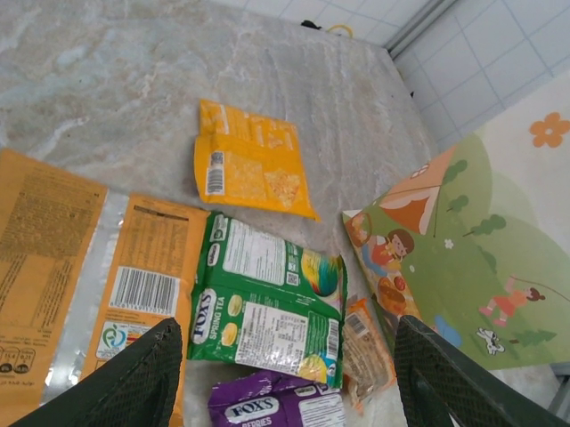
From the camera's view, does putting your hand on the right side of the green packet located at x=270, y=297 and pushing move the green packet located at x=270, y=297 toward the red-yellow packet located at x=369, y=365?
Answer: no
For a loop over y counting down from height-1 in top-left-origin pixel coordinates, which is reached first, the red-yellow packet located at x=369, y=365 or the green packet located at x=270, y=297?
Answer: the red-yellow packet
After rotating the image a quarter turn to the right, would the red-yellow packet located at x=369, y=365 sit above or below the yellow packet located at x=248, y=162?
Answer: below
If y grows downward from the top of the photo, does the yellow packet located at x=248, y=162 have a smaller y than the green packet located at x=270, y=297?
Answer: yes
